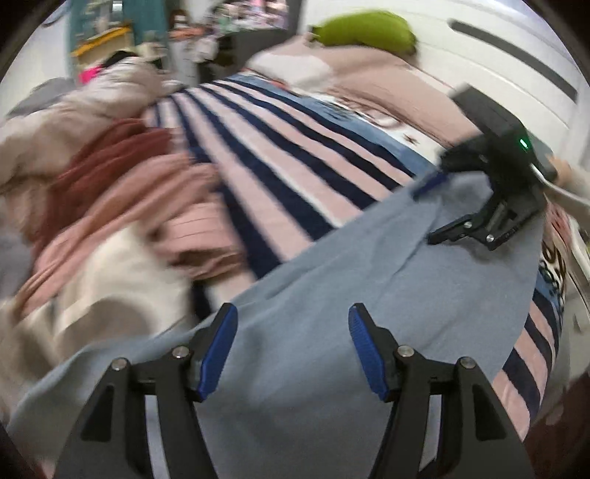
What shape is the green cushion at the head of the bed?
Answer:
Rounded and oblong
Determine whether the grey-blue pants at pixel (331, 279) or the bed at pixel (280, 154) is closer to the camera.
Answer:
the grey-blue pants
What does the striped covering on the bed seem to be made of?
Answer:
Fabric
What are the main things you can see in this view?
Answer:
Bed, striped bedding, pillows, green cushion, piled clothes, grey-blue garment, black grippers
